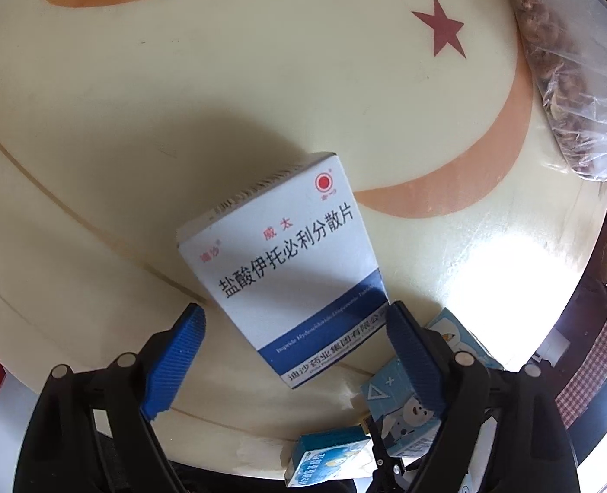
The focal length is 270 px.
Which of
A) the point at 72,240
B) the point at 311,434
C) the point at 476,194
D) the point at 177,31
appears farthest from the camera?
the point at 311,434

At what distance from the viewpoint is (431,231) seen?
0.434ft

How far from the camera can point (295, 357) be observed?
0.361ft

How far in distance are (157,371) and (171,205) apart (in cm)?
6.5

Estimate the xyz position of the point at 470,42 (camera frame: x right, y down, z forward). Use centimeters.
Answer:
(9.6, -11.4, 9.4)

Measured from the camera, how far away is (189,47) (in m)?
0.075

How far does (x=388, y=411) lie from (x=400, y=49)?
7.92 inches

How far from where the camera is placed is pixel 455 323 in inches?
5.64

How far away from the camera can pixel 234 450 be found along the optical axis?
182mm

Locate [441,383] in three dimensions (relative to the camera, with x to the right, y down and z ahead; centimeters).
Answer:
(4.2, 4.2, 6.5)

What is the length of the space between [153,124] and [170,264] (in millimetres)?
60

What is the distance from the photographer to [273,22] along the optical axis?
7.8 centimetres

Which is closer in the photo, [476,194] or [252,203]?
[252,203]

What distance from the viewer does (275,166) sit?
0.102 meters

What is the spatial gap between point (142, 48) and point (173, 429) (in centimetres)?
24.5

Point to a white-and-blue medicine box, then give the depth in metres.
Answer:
[285, 261], 0.094 metres

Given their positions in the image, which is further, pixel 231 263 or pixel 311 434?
pixel 311 434

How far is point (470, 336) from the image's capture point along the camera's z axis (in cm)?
12.8
